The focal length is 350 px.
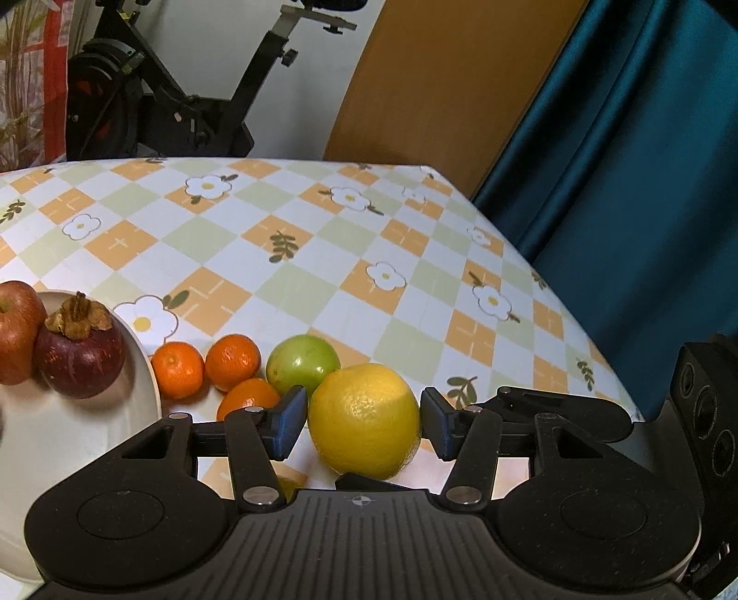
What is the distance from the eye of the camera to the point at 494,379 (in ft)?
1.011

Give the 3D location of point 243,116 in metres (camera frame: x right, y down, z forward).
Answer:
(-0.335, -0.556, 0.823)

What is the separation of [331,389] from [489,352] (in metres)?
0.231

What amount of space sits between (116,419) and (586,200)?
653mm

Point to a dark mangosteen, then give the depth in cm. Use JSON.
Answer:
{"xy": [81, 351], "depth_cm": 13.7}

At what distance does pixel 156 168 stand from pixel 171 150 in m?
0.730

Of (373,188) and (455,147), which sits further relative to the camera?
(455,147)

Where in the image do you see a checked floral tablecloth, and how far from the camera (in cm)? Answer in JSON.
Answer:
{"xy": [323, 259], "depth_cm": 33.4}

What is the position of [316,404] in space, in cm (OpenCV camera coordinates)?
(-2.0, 4.1, 14.8)

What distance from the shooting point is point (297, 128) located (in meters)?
1.104

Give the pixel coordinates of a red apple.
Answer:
(16, 333)

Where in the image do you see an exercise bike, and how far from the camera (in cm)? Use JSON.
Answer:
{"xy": [185, 106], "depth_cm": 62.6}

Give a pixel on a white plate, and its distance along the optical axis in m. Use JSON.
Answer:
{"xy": [143, 369], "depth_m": 0.176}

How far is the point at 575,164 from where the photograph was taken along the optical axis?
0.478 metres

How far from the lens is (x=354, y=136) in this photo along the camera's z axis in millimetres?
586

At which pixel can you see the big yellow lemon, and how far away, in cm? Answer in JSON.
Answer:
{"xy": [365, 418], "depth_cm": 13.6}

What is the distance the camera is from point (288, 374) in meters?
0.200

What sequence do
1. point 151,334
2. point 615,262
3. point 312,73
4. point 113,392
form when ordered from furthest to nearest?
point 312,73 → point 615,262 → point 151,334 → point 113,392

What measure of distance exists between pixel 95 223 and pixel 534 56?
699mm

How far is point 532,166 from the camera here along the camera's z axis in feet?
1.903

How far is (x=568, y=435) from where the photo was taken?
0.077m

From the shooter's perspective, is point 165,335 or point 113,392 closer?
point 113,392

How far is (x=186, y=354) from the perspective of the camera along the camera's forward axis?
191 millimetres
